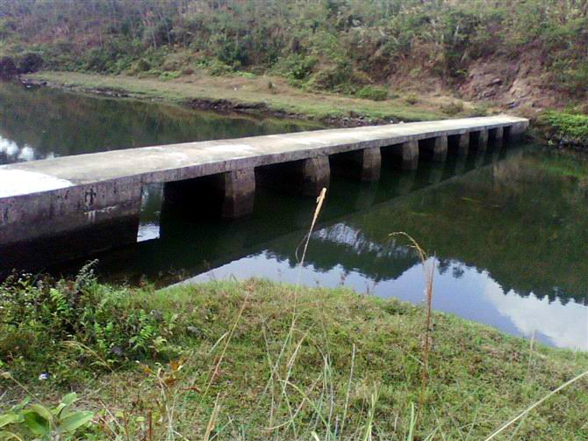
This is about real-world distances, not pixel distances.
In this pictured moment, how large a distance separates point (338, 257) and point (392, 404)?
4179 mm

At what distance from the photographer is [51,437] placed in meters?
1.57

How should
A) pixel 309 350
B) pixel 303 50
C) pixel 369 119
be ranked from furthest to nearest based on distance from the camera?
pixel 303 50 > pixel 369 119 > pixel 309 350

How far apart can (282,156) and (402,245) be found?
228cm

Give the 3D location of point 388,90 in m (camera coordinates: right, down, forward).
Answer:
(4.35, -5.97, 26.25)

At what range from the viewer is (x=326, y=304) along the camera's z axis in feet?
14.2

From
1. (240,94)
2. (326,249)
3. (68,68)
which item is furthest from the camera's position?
(68,68)

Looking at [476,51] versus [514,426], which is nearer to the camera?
[514,426]

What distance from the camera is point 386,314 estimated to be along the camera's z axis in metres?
4.41

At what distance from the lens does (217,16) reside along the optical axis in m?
37.5

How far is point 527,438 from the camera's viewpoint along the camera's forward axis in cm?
292

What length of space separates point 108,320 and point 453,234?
6475 millimetres

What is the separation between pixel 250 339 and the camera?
3.61m

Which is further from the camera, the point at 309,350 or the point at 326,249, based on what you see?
the point at 326,249

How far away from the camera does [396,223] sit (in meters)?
9.12

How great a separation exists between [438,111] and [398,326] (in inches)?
773

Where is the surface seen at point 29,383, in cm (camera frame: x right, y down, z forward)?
(-134, 83, 289)

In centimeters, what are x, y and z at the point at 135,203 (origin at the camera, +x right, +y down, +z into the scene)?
(-178, -19, 638)

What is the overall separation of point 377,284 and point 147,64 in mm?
31470

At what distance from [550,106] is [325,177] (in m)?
16.0

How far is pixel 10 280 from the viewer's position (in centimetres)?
461

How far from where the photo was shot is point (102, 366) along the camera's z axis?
3143mm

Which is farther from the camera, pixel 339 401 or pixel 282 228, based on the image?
pixel 282 228
